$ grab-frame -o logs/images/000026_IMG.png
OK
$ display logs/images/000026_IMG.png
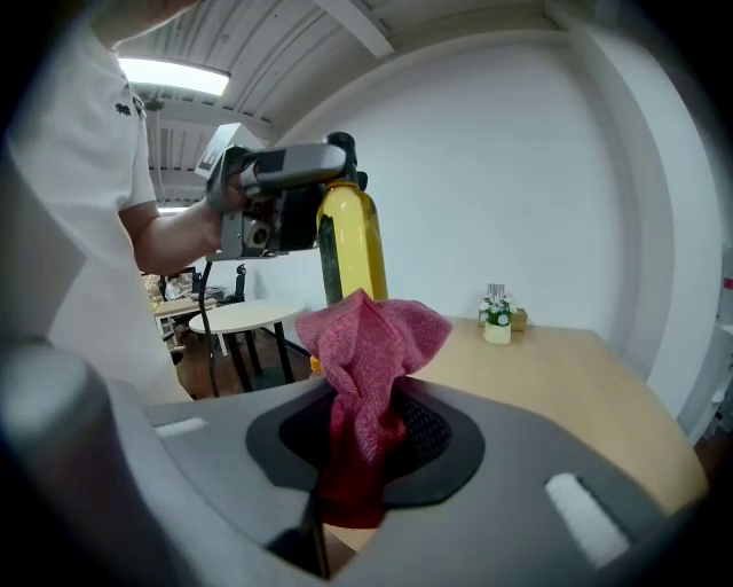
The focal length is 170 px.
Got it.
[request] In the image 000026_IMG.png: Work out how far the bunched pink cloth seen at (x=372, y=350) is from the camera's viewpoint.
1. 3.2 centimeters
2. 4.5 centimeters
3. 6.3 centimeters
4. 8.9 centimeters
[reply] 4
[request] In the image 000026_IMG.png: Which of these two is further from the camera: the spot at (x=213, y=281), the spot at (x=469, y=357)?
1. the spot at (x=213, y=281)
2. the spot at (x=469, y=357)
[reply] 1
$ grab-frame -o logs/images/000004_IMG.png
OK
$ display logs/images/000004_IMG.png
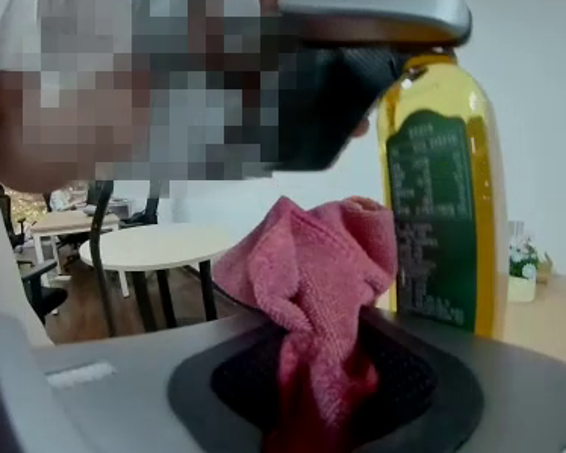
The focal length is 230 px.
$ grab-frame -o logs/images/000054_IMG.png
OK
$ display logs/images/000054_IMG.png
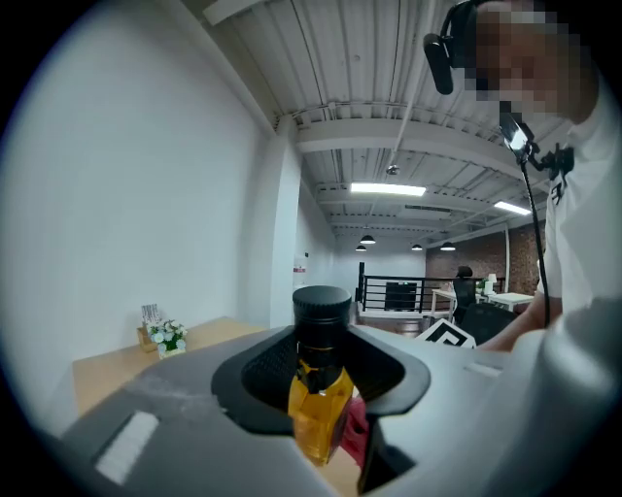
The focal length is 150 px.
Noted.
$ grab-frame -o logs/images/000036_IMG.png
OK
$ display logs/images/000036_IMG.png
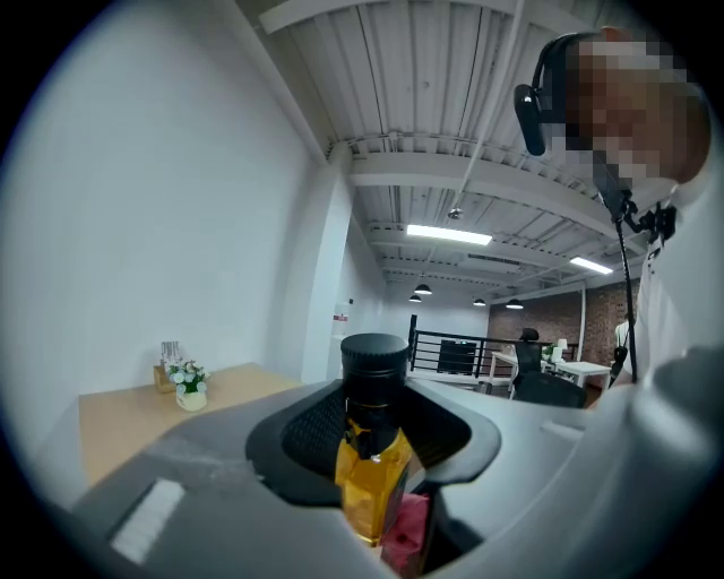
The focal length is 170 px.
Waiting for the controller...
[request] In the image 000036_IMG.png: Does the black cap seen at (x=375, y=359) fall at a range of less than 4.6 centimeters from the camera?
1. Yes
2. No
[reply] 2
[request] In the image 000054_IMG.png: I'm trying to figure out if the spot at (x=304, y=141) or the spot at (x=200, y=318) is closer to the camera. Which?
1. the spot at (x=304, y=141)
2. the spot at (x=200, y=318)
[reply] 2
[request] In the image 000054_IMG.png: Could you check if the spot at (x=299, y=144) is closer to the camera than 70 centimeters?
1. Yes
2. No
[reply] 2
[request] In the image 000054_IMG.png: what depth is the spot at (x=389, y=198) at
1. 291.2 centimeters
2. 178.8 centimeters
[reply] 1
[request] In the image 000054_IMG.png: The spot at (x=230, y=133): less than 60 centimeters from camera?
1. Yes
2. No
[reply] 2
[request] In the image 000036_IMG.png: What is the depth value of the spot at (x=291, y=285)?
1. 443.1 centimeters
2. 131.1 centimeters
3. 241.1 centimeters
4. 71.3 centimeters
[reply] 2
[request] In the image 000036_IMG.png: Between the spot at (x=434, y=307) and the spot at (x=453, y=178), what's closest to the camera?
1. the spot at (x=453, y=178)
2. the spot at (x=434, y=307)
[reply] 1
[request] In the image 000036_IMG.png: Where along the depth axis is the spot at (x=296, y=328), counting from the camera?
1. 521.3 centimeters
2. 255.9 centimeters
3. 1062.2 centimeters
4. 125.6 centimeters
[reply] 4
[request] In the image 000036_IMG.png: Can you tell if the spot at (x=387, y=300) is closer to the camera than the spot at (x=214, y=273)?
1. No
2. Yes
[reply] 1
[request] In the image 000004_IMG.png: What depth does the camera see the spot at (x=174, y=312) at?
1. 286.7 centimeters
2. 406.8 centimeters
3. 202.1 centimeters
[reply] 3
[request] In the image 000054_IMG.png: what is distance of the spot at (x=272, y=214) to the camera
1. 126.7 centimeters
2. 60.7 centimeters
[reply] 1
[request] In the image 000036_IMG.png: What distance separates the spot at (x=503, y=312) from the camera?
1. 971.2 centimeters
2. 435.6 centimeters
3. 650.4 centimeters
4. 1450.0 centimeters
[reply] 2
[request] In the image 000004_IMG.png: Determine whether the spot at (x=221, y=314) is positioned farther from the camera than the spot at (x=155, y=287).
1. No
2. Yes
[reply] 1
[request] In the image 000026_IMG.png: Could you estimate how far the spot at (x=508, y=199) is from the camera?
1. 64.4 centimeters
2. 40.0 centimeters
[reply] 1
